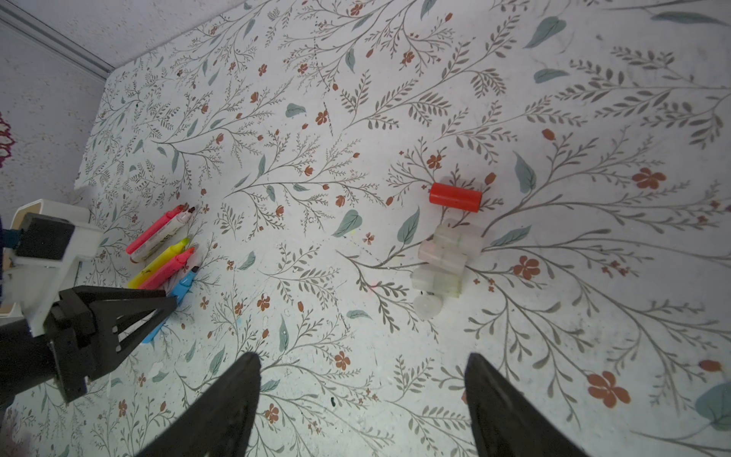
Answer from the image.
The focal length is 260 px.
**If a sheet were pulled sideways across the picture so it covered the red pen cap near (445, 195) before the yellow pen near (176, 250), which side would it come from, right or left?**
right

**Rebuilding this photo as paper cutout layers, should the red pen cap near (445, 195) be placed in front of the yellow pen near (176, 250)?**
yes

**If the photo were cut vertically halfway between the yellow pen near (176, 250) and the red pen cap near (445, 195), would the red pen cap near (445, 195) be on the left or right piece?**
right

